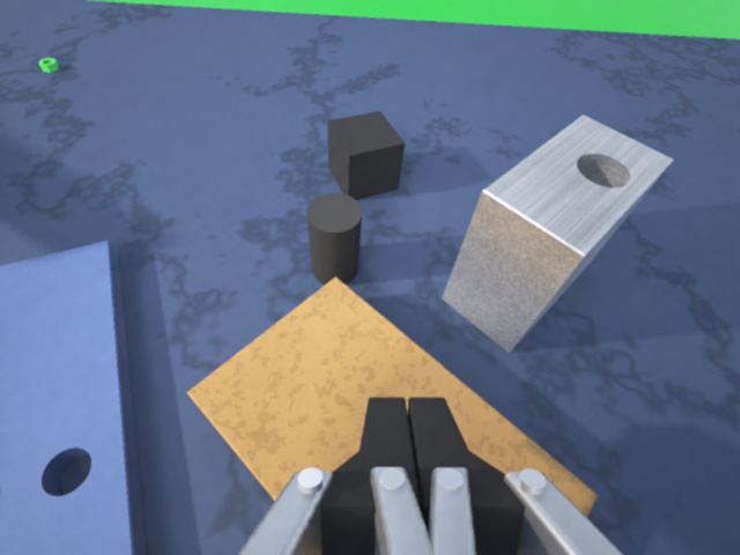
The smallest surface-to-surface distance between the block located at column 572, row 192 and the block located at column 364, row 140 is 7 cm.
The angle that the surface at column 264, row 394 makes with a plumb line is 90 degrees.
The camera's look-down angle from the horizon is 54 degrees.
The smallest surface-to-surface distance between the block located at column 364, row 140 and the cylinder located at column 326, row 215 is 3 cm.
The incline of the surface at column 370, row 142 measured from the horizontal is 0 degrees.
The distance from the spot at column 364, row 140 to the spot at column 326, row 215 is 6 cm.
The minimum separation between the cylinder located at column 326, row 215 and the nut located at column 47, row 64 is 25 cm.
